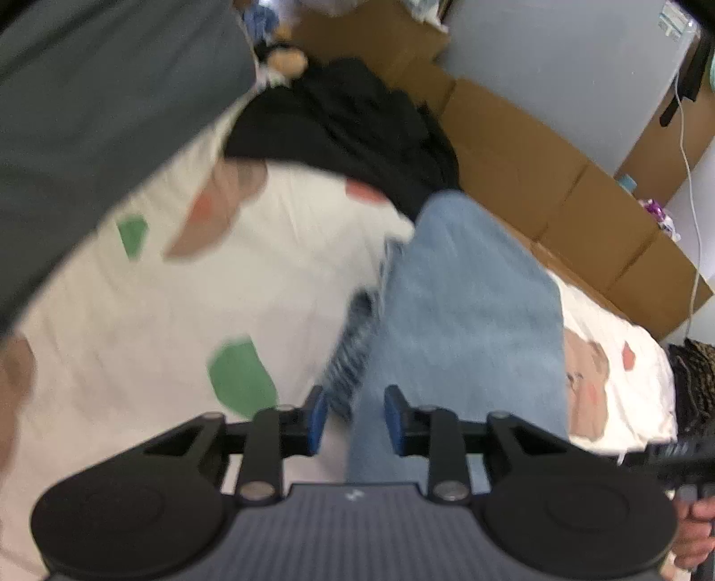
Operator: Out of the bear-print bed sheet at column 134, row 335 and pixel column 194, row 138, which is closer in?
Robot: The bear-print bed sheet at column 134, row 335
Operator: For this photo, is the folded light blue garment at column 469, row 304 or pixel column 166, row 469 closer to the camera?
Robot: Pixel column 166, row 469
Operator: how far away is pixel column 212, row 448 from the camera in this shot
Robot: 7.7 cm
